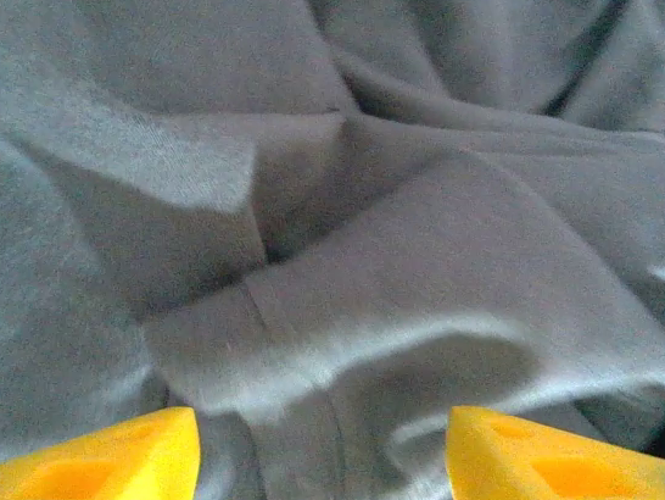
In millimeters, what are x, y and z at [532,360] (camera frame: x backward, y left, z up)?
(-104, -43, -24)

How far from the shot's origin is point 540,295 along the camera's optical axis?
4.16 inches

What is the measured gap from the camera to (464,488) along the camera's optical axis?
0.085m

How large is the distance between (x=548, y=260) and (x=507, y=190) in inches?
0.70

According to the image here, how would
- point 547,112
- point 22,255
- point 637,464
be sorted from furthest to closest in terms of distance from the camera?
point 547,112, point 22,255, point 637,464

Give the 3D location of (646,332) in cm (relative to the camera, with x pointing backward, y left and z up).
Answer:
(-11.3, -7.3, -1.9)

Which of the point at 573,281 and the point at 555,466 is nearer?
the point at 555,466

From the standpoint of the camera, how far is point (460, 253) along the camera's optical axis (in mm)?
107

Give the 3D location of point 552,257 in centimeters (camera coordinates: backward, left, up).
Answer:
(-10.7, -4.9, -0.2)

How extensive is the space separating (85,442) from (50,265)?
0.048 metres

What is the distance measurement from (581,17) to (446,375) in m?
0.160

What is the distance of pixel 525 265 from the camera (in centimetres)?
10.6

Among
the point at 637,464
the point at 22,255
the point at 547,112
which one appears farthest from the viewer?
the point at 547,112

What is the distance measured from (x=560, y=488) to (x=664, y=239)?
7.2 cm

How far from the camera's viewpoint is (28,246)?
0.103 meters

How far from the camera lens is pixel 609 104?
19.1 centimetres

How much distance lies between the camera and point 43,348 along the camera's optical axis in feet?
0.343

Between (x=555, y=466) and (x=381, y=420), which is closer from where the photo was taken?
(x=555, y=466)

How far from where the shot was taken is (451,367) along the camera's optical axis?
0.110m

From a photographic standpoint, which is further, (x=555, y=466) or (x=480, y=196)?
(x=480, y=196)

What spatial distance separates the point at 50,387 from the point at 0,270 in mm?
28

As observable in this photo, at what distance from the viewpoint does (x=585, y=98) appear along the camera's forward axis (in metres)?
0.185
